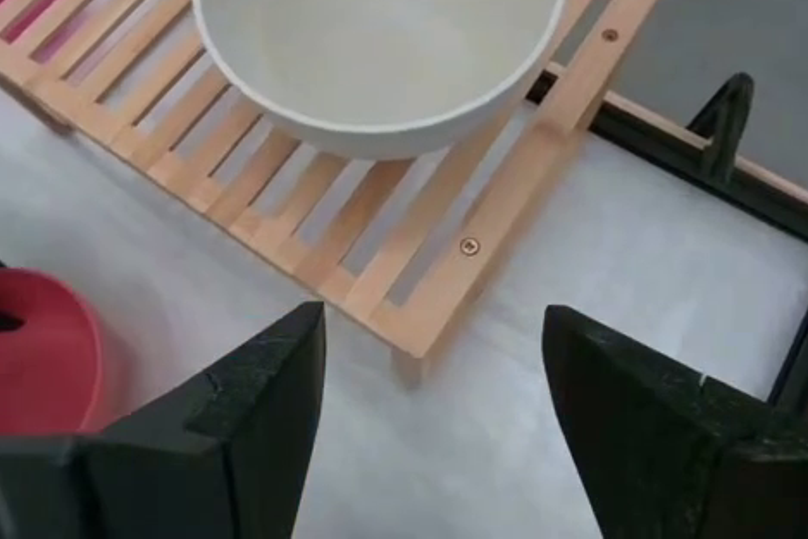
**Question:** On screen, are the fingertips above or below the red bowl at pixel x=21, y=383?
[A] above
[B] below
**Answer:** [A] above

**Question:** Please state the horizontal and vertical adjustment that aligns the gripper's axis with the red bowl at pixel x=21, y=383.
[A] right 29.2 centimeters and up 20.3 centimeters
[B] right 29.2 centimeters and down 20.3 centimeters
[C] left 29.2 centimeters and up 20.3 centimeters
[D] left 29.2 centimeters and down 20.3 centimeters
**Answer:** [D] left 29.2 centimeters and down 20.3 centimeters

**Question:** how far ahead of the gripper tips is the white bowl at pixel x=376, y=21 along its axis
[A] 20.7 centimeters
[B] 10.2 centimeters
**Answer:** [A] 20.7 centimeters

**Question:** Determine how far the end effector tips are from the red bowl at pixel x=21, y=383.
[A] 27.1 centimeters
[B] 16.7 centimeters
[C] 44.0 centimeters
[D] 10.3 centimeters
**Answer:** [C] 44.0 centimeters

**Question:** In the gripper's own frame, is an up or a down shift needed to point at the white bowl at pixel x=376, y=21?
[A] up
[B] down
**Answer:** [A] up

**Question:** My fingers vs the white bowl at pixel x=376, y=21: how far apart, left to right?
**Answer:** left 1.6 centimeters

